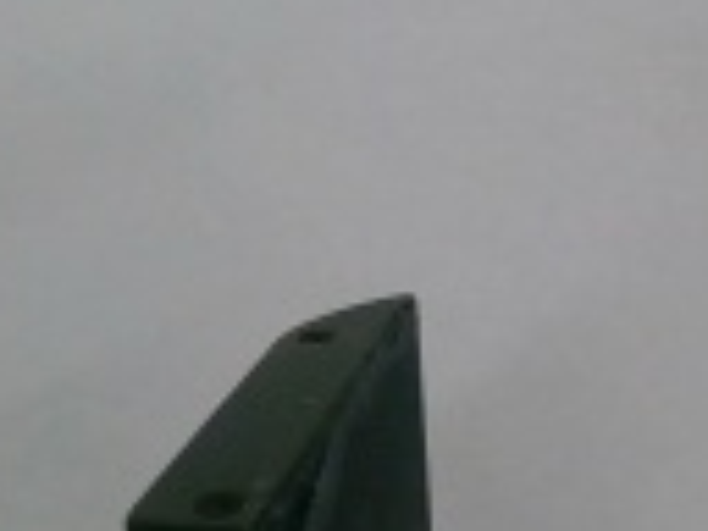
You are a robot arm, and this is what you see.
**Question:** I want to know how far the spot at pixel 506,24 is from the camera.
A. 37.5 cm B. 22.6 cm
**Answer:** B

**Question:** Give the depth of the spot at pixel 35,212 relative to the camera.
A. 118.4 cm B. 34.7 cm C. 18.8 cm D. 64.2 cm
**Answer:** C

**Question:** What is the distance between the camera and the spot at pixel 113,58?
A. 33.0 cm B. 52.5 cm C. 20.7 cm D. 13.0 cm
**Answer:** C

